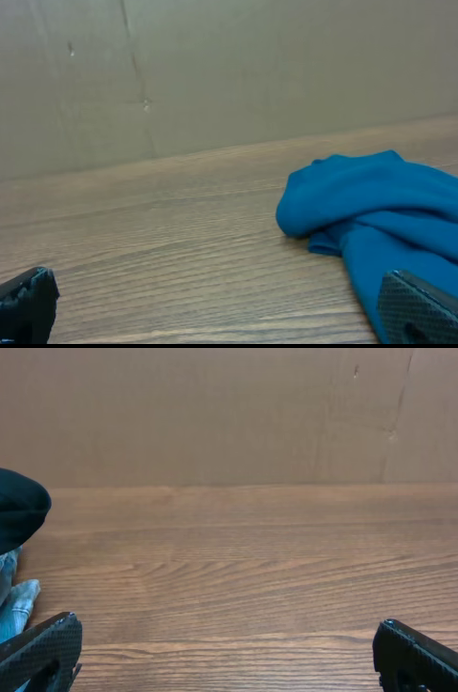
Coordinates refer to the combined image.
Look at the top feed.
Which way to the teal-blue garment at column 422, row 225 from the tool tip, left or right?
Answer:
right
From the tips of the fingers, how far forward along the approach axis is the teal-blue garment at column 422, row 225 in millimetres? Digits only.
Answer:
159
